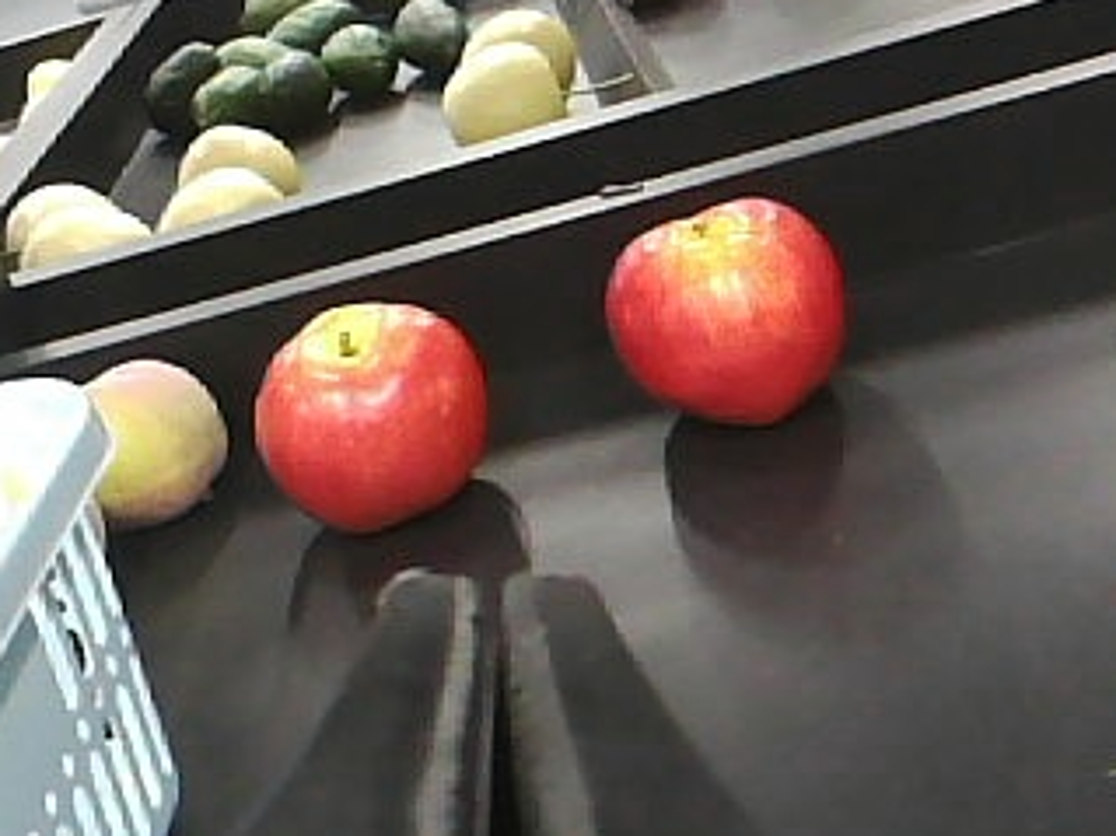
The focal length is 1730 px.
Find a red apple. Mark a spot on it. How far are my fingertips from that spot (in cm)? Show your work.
Where the fingertips would meet: at (483, 710), depth ≈ 12.0 cm
Red apple: at (722, 306), depth ≈ 68.2 cm
Ahead = object depth − fingertip depth = 68.2 − 12.0 = 56.2 cm
Right of the fingertips ≈ 9.5 cm
Down from the fingertips ≈ -1.9 cm
Distance = √(ahead² + right² + down²) = √(56.2² + 9.5² + (-1.9)²) = 57.0 cm
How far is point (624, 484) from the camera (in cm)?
71.0
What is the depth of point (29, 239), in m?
0.99
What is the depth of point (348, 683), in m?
0.10
